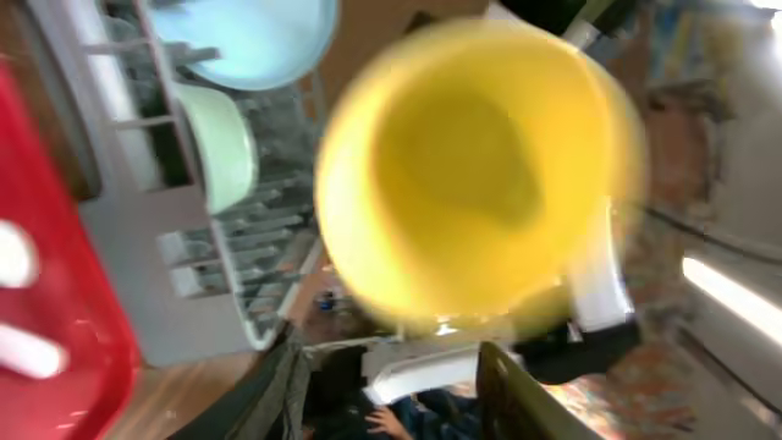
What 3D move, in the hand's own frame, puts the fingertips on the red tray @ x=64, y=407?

Left: 22.3 centimetres, down: 16.0 centimetres and forward: 11.3 centimetres

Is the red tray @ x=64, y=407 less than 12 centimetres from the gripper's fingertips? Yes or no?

No

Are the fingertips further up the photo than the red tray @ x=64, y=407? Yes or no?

Yes

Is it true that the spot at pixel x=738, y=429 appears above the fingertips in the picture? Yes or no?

No

